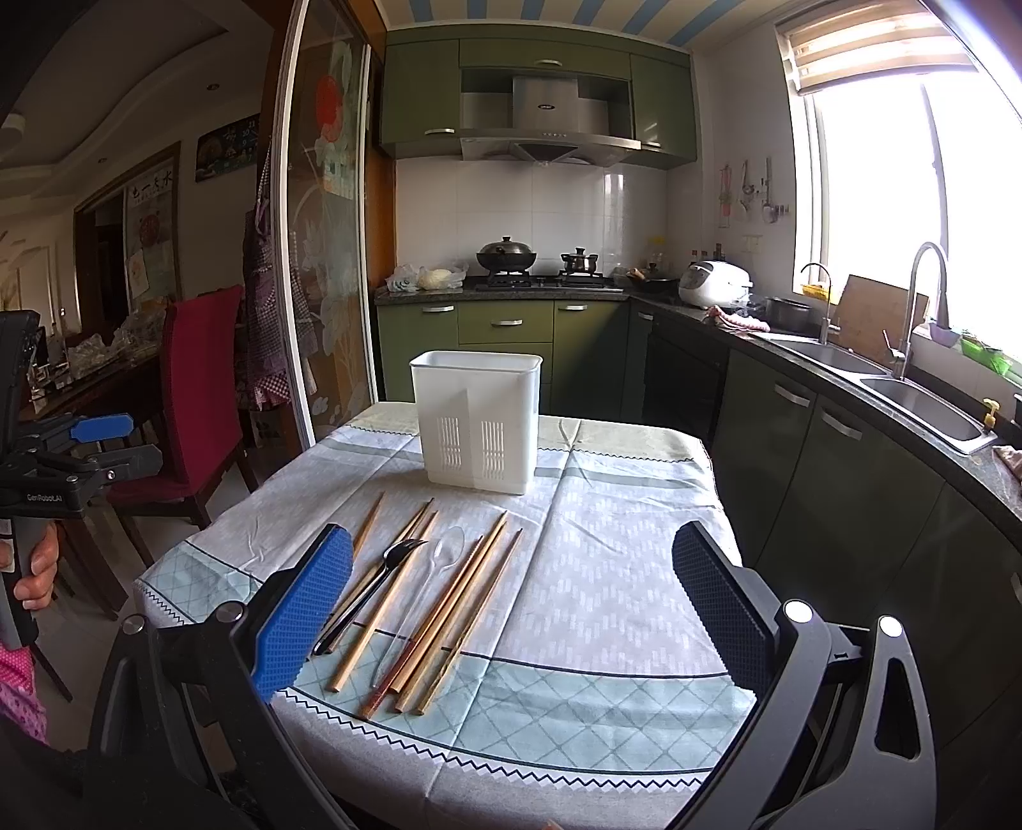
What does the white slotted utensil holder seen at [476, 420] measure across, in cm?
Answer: Roughly 14.0 centimetres.
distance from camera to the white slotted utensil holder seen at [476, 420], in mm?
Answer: Somewhere near 431 millimetres.
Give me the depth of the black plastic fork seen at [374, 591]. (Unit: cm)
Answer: 31.7 centimetres from the camera.
